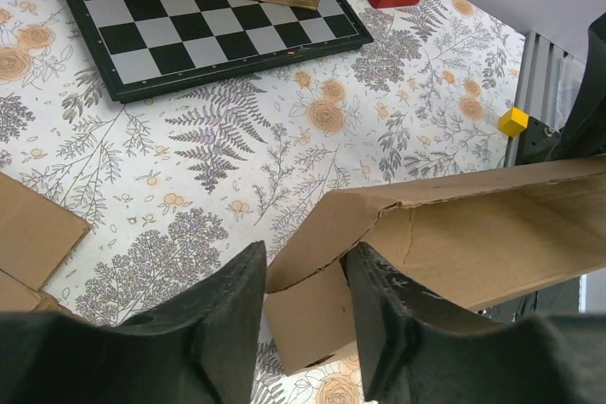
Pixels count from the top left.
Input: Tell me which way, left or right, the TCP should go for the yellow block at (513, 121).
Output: right
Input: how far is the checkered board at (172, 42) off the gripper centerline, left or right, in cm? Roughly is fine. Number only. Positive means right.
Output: -14
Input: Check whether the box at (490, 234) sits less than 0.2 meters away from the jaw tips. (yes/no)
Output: yes
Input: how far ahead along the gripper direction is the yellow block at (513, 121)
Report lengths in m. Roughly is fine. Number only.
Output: 0.31
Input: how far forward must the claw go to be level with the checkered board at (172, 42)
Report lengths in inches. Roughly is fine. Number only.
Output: 11
